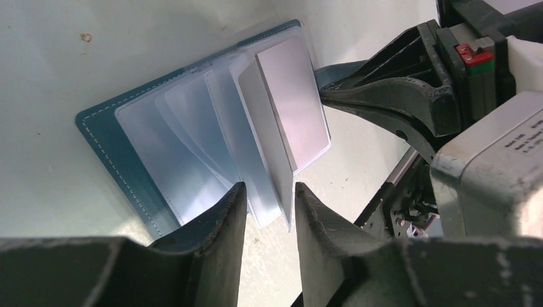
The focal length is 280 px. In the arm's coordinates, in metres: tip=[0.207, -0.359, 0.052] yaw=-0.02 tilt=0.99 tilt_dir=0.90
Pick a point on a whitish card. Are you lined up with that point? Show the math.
Whitish card: pixel (293, 102)
Where the gripper would land, going straight down: (232, 176)
Gap right in the picture: about 0.043 m
Gap up in the picture: about 0.047 m
Picture right, in the arm's axes = (cos(yaw), sin(yaw)) = (cos(-0.02), sin(-0.02)) = (1.000, -0.020)
Picture up, in the arm's axes = (-sin(yaw), cos(yaw)) = (0.020, 1.000)
Move = gap right * picture right + gap up * picture up = 0.043 * (1.000, -0.020) + 0.047 * (0.020, 1.000) = (0.044, 0.046) m
Target = tip + move = (0.207, -0.359) + (0.044, 0.046) = (0.251, -0.313) m
Length of the move = sqrt(0.044^2 + 0.046^2) = 0.064 m
Lined up (within 0.02 m)? 0.064 >= 0.02, so no
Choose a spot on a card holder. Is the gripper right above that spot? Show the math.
Card holder: pixel (109, 137)
Where the gripper would land, going straight down: (232, 176)
Gap right in the picture: about -0.066 m
Gap up in the picture: about 0.029 m
Picture right, in the arm's axes = (cos(yaw), sin(yaw)) = (cos(-0.02), sin(-0.02)) = (1.000, -0.020)
Picture up, in the arm's axes = (-sin(yaw), cos(yaw)) = (0.020, 1.000)
Move = gap right * picture right + gap up * picture up = -0.066 * (1.000, -0.020) + 0.029 * (0.020, 1.000) = (-0.065, 0.030) m
Target = tip + move = (0.207, -0.359) + (-0.065, 0.030) = (0.142, -0.329) m
Length of the move = sqrt((-0.065)^2 + 0.030^2) = 0.072 m
Lined up (within 0.02 m)? 0.072 >= 0.02, so no
